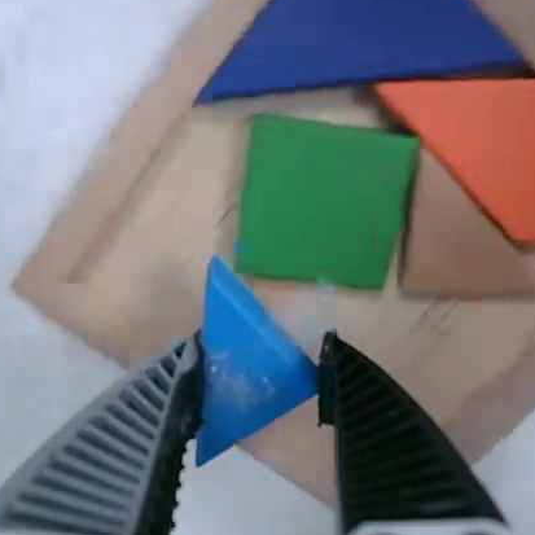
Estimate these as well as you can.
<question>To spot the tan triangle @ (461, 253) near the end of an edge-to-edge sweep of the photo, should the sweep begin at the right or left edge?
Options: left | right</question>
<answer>left</answer>
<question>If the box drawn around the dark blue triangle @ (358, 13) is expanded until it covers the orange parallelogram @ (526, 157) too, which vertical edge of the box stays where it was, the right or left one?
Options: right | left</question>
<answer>left</answer>
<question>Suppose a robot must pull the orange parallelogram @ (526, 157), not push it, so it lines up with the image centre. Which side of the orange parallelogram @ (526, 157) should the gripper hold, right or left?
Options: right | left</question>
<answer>left</answer>
